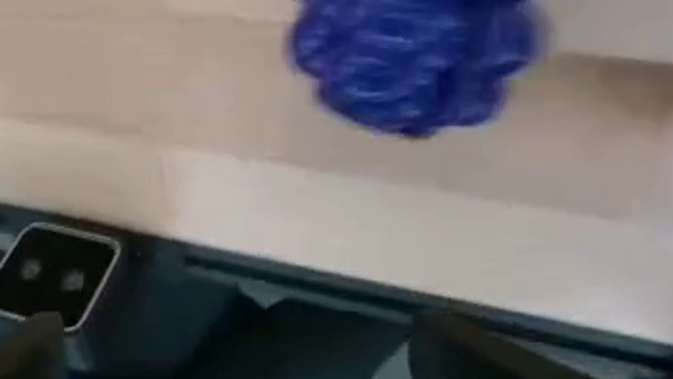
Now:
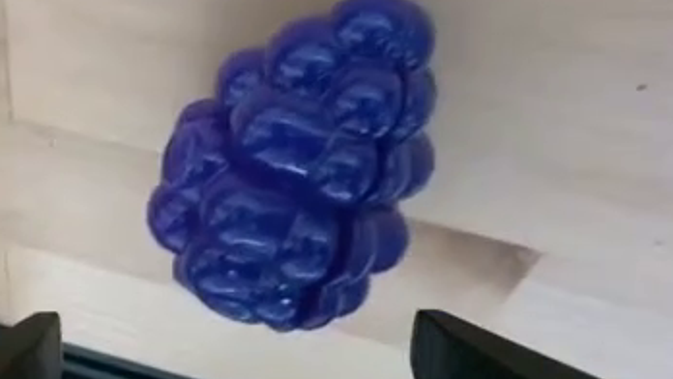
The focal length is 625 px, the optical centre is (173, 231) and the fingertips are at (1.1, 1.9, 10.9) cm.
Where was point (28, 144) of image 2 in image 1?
[176, 40]
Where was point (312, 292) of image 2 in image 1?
[451, 78]
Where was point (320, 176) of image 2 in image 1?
out of view
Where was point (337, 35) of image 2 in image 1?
out of view
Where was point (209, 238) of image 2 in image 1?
[350, 44]
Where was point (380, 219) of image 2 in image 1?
[517, 3]
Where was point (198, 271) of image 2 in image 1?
[341, 79]
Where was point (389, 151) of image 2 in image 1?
out of view
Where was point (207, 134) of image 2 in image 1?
out of view
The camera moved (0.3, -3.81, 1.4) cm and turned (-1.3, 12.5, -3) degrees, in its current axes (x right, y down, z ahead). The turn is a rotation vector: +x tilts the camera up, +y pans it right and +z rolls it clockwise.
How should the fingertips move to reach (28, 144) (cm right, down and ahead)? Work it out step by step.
Match in image 1: (176, 40)
Lens distortion: small
Without the rotation = (176, 40) rotated by (1.3, -12.5, 3) degrees = (48, 17)
Parallax in y = 17 - 144 = -127 px
Pixels from centre = 17 - 231 = -214 px
Depth = (focal length * move down - pixels from centre * move ahead) / parallax = (625 * (-3.81) - (-214) * 1.4) / (-127) = (-2381.25 - (-299.6)) / (-127) = -2081.65 / (-127) = 16.4 cm
Right of the camera = (x - centre x) * depth / focal length = (28 - 173) * 16.4 / 625 = -3.8 cm
Down from the camera = (y - centre y) * depth / focal length = (144 - 231) * 16.4 / 625 = -2.3 cm
Offset = (right, down, depth) - fingertips = (-3.8, -2.3, 16.4) - (1.1, 1.9, 10.9) = (-4.9, -4.2, 5.5) cm
Between the fingers? no
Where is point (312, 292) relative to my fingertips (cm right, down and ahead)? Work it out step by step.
Match in image 1: (451, 78)
Lens distortion: small
Without the rotation = (451, 78) rotated by (1.3, -12.5, 3) degrees = (308, 84)
Parallax in y = 84 - 292 = -208 px
Pixels from centre = 84 - 231 = -147 px
Depth = (focal length * move down - pixels from centre * move ahead) / parallax = (625 * (-3.81) - (-147) * 1.4) / (-208) = (-2381.25 - (-205.8)) / (-208) = -2175.45 / (-208) = 10.5 cm
Right of the camera = (x - centre x) * depth / focal length = (312 - 173) * 10.5 / 625 = 2.3 cm
Down from the camera = (y - centre y) * depth / focal length = (292 - 231) * 10.5 / 625 = 1.0 cm
Offset = (right, down, depth) - fingertips = (2.3, 1.0, 10.5) - (1.1, 1.9, 10.9) = (1.2, -0.9, -0.4) cm
Between the fingers? yes
